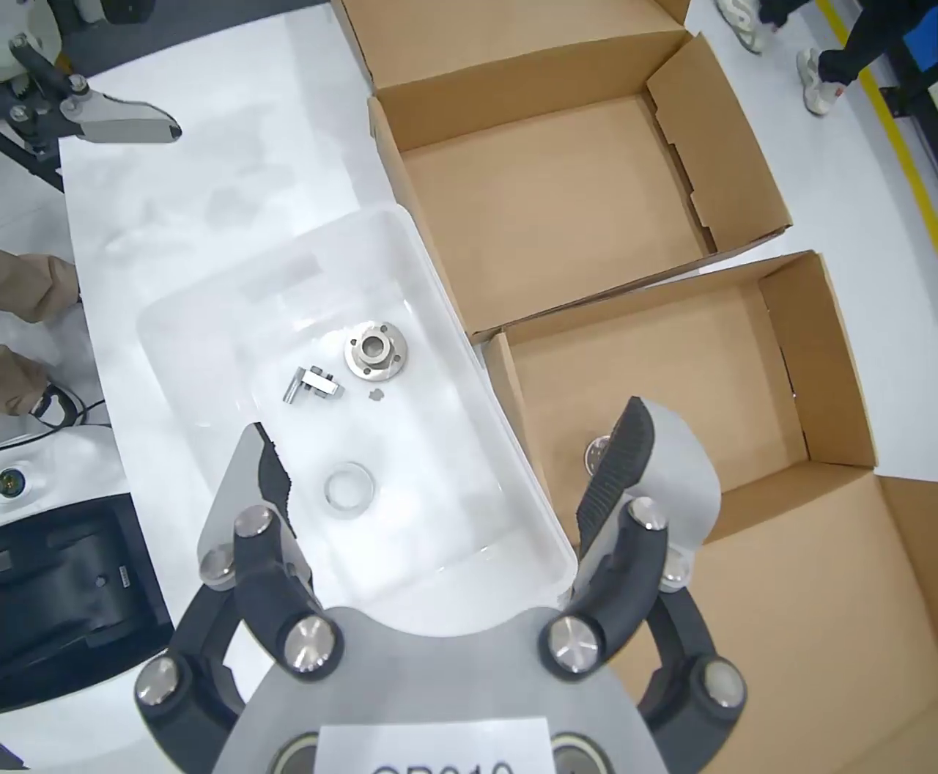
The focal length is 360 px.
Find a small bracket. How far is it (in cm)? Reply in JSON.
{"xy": [314, 384], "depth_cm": 31.8}
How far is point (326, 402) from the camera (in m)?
0.330
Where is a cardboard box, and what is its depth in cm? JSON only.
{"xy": [659, 345], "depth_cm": 35.4}
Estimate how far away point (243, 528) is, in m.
0.077
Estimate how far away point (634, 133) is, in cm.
35.9
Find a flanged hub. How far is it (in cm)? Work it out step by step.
Location: (378, 353)
Endpoints: (344, 352), (407, 352)
Size in pixels = 407 − 344 = 63 px
True size ≈ 5.7 cm
Distance = focal length × true size / size in pixels = 360 × 5.7 / 63 = 32.6 cm
